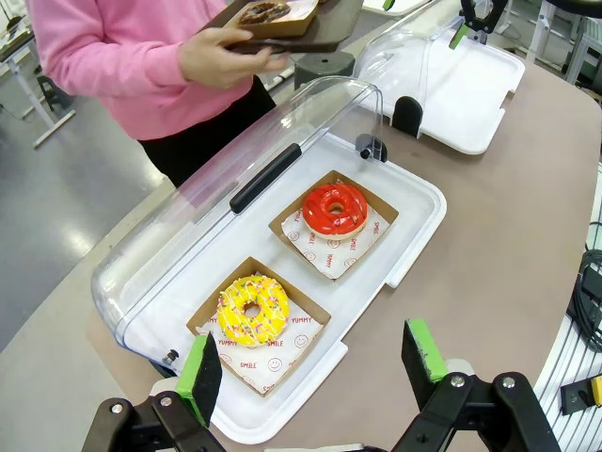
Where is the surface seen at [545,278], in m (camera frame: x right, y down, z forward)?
(0.379, 0.073, 0.429)

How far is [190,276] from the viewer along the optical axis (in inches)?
19.25

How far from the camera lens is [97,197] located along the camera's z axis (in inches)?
73.17

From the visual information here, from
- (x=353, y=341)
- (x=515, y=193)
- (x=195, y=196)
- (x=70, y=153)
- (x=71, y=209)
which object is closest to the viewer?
(x=195, y=196)

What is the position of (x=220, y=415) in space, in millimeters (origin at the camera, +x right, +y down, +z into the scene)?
(-99, 227, 370)

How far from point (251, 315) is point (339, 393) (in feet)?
0.488

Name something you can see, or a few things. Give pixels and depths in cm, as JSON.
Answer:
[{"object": "yellow sprinkled donut", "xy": [252, 310], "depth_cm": 43.2}, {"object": "red glazed donut", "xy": [333, 208], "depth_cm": 49.9}]

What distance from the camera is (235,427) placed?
360 mm

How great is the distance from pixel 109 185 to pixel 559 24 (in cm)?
478.8

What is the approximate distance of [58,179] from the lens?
200.7 cm

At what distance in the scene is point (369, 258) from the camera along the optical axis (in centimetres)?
47.4

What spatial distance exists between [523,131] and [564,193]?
0.542 feet

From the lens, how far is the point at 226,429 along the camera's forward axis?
358 mm

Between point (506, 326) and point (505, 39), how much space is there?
311.3cm

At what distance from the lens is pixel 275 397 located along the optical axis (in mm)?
389

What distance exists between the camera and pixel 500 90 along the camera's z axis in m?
0.638

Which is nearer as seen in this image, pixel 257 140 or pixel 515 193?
pixel 257 140

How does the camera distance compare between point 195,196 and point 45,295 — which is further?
point 45,295
